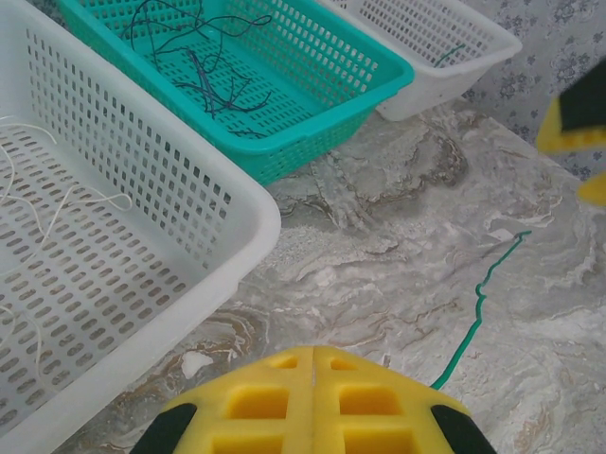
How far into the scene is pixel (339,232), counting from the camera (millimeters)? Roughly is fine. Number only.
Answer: 376
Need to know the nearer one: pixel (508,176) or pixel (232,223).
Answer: pixel (232,223)
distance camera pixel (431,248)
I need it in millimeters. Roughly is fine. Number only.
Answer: 393
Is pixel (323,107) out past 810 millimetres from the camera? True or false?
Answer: False.
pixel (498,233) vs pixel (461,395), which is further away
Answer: pixel (498,233)
